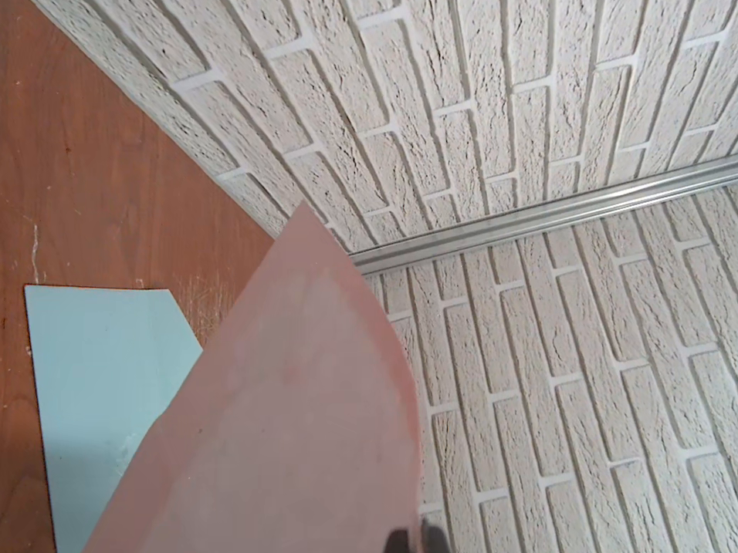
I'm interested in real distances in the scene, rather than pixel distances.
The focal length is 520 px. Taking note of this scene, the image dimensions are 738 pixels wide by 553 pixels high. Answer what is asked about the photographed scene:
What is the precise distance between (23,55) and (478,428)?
0.643 metres

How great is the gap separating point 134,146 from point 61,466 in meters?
0.251

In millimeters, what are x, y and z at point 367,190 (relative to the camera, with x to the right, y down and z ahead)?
(0, -112, 721)

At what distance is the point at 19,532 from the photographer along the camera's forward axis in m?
0.302

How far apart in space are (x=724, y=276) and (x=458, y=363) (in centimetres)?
40.4

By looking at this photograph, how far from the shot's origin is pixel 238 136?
23.27 inches

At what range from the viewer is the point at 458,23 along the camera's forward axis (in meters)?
0.488

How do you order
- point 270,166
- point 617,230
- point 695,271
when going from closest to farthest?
point 270,166, point 695,271, point 617,230

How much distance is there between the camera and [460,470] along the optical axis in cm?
73.7

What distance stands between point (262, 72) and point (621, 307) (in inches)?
22.61

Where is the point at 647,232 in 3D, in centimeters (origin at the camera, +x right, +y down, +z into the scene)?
(43.0, -6.3, 76.2)

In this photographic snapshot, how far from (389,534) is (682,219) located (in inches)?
32.37

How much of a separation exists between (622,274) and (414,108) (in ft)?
1.344

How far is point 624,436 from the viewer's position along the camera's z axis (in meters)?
0.682

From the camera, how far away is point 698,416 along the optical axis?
0.661m

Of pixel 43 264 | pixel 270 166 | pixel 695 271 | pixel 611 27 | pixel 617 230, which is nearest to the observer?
pixel 43 264

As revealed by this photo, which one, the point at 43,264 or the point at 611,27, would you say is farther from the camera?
the point at 611,27

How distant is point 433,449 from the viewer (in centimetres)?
75.7

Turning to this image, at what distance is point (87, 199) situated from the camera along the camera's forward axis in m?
0.401

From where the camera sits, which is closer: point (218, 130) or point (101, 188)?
point (101, 188)

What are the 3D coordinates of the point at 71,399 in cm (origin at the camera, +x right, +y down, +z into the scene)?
(-18.5, 7.1, 35.1)

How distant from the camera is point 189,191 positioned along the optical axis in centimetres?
54.0
